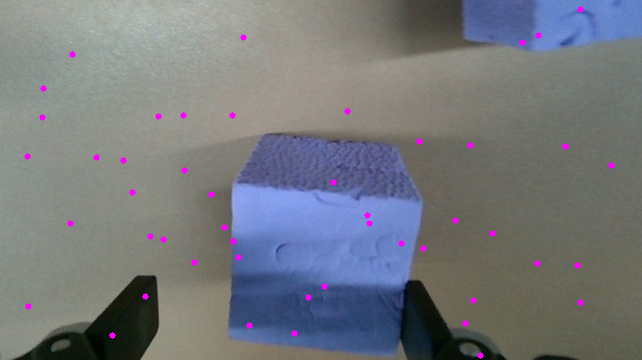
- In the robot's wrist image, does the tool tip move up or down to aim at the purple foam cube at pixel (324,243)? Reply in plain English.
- I'd say up.
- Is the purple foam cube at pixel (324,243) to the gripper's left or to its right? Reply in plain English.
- The purple foam cube at pixel (324,243)? right.
